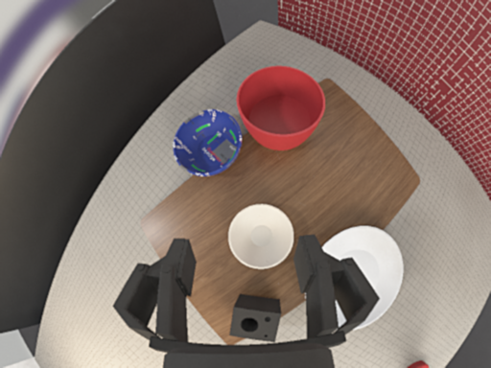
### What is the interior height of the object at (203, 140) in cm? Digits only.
4.1

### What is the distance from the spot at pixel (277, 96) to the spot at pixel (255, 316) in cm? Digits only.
35.4

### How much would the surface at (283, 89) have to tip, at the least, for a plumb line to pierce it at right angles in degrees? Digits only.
79

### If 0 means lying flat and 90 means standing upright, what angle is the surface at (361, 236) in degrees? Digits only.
34

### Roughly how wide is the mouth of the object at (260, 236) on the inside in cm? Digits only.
8.7

